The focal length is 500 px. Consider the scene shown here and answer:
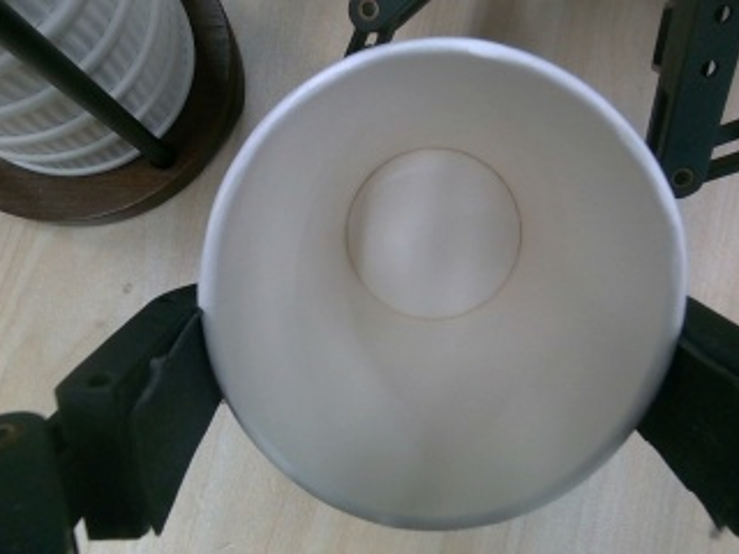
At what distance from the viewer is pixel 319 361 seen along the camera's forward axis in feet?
0.320

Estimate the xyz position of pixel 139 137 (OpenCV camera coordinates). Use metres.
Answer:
(-0.064, -0.039, 0.138)

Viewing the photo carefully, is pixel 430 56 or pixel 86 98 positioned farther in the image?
pixel 86 98

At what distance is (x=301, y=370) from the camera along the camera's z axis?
0.093 meters

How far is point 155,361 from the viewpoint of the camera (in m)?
0.069

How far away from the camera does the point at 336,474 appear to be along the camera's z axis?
0.268 feet

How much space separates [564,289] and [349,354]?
1.74 inches

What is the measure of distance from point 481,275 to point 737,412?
0.224 ft

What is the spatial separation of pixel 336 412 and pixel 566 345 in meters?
0.044

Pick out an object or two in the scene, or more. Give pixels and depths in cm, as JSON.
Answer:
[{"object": "cup", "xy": [433, 231], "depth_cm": 12.3}]

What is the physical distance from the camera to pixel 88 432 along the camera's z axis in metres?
0.062

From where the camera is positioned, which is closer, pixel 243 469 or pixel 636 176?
pixel 636 176

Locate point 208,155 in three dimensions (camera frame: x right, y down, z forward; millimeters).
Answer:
(-55, -42, 171)

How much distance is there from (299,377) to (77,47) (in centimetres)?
8.7

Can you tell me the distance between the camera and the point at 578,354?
0.087 meters

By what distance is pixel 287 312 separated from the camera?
9.6cm

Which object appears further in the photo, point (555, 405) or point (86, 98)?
point (86, 98)

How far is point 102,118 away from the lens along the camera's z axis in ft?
0.398
